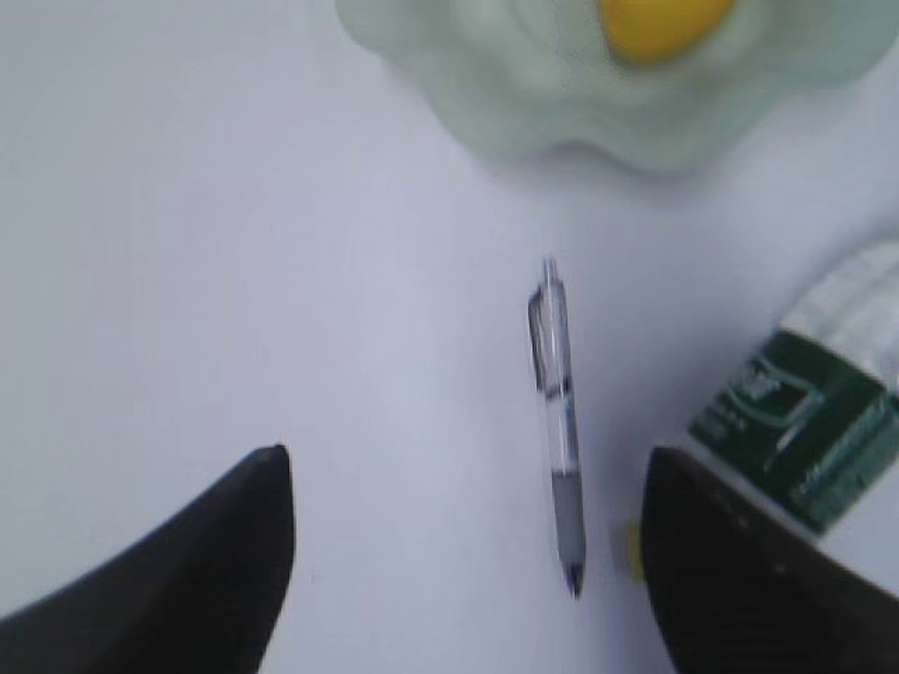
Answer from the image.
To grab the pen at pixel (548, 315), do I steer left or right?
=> right
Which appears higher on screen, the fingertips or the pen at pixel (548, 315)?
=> the pen at pixel (548, 315)
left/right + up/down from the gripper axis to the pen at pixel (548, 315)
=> 3.8 cm right and 3.2 cm down
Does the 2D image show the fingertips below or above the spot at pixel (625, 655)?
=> above
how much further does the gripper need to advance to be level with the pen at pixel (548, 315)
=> about 16.9 cm
